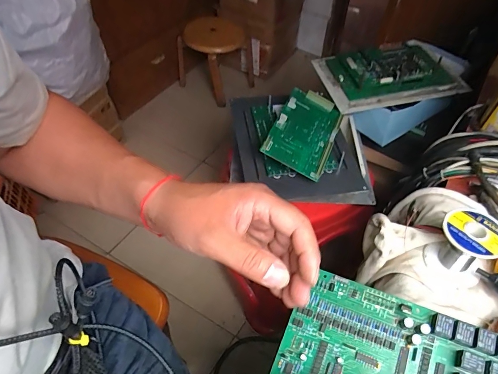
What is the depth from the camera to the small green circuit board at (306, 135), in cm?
67.6
